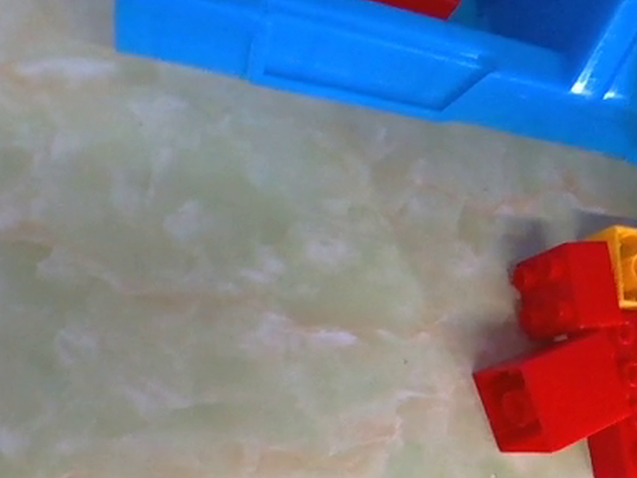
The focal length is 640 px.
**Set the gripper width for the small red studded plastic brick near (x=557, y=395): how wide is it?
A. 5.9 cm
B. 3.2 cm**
B

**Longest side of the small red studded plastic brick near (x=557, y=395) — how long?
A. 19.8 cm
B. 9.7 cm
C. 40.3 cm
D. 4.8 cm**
D

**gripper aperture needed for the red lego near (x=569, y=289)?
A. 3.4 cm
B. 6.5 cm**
A

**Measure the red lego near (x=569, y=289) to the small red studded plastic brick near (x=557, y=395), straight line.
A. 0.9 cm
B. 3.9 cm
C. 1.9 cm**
B

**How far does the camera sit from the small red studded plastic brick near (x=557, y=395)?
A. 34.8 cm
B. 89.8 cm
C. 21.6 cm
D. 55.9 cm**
C

